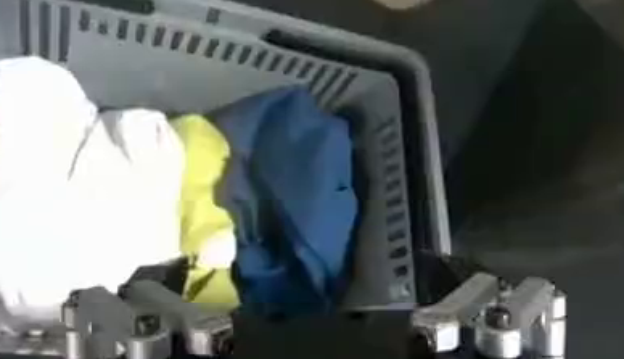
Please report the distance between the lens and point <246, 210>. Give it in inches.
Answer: 19.9
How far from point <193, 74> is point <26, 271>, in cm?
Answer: 22.2
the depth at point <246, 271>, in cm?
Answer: 51.9
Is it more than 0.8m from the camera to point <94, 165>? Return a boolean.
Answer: false
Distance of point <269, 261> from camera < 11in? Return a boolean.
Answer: false
